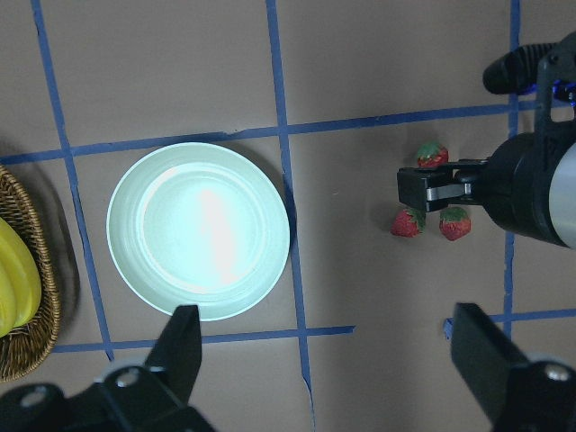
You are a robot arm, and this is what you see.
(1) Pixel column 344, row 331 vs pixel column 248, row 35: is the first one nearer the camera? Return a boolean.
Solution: False
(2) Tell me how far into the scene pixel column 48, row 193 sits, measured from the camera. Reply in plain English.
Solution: The depth of pixel column 48, row 193 is 46.5 cm.
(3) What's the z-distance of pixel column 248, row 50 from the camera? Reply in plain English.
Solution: The distance between the lens and pixel column 248, row 50 is 42.3 cm.
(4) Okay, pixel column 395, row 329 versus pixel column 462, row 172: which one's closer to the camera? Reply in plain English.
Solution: Weighing pixel column 395, row 329 against pixel column 462, row 172 for camera distance, the nearer is pixel column 462, row 172.
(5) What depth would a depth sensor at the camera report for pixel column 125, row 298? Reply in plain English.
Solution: In this image, the depth of pixel column 125, row 298 is roughly 49.3 cm.
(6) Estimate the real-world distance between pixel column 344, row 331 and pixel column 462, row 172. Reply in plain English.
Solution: The straight-line distance between pixel column 344, row 331 and pixel column 462, row 172 is 25.4 cm.
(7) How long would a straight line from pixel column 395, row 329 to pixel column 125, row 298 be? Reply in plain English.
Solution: From pixel column 395, row 329 to pixel column 125, row 298 it is 31.8 cm.
